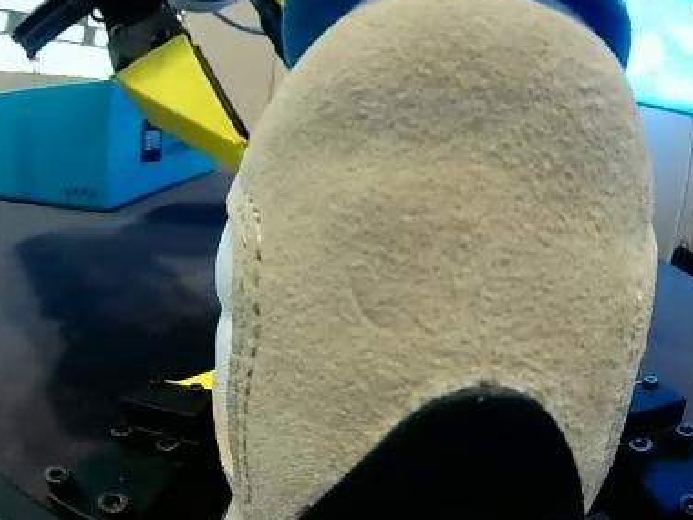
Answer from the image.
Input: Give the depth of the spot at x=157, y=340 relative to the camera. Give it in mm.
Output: 175 mm
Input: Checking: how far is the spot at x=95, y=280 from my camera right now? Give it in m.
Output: 0.222 m
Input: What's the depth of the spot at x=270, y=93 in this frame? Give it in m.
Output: 2.314 m
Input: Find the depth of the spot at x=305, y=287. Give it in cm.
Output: 4.7 cm
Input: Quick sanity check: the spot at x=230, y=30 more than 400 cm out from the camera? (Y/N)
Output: N
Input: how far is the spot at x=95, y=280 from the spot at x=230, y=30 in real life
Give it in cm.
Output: 257.6 cm
